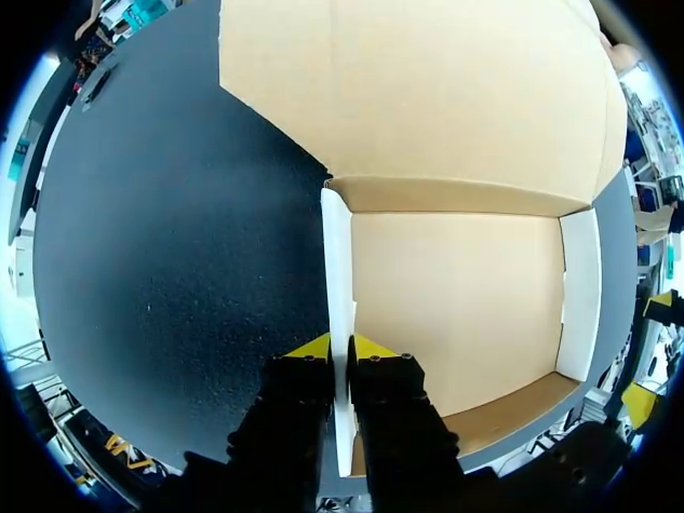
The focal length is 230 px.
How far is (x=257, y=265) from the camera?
11.4 centimetres

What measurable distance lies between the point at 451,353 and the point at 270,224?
0.406ft

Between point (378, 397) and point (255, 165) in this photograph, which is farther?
point (255, 165)

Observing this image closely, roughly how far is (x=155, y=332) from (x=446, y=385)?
191 mm

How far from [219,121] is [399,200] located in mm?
126

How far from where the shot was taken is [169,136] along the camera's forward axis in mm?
115

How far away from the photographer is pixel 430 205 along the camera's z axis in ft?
0.357

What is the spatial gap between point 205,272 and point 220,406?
0.292ft

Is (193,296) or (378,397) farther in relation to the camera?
(193,296)

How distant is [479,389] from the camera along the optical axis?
0.112 metres

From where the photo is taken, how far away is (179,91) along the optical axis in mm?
116

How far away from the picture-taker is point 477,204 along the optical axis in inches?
4.23

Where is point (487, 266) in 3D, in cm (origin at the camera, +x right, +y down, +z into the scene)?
(8.6, 0.6, 11.4)

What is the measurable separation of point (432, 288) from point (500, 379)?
0.303ft

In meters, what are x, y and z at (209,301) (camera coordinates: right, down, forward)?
(-0.075, 0.026, 0.112)

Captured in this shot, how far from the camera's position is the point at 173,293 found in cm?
11.1

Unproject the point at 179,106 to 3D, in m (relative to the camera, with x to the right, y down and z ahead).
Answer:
(-0.128, -0.117, 0.116)

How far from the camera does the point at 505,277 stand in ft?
0.376

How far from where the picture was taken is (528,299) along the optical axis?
0.376ft

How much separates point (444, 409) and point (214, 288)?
0.521ft

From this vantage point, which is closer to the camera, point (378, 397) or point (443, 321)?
point (378, 397)
